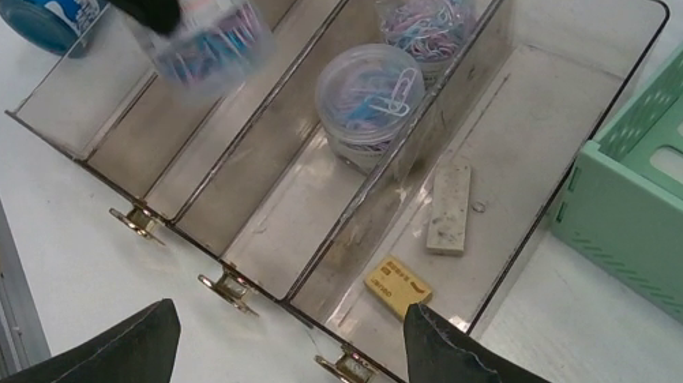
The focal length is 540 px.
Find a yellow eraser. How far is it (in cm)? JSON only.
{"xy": [391, 280], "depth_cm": 29.3}
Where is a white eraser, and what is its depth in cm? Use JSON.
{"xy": [446, 232], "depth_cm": 29.5}
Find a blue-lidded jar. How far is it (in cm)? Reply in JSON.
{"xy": [49, 10], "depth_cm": 39.4}
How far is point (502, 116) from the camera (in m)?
0.32
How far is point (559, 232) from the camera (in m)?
0.28
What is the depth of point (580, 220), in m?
0.26
